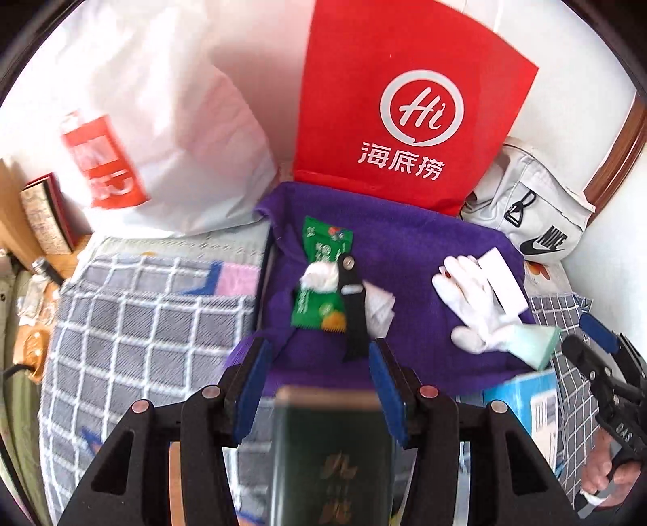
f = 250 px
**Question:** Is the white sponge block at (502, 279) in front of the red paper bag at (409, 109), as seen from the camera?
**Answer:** no

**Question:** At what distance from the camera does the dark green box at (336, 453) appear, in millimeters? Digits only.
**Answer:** 120

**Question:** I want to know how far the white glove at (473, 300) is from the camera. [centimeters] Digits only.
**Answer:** 24.7

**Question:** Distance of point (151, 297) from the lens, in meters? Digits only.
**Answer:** 0.205

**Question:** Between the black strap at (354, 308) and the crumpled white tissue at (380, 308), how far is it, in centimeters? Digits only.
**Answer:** 2.6

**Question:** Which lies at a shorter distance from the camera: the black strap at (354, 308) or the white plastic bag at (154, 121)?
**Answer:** white plastic bag

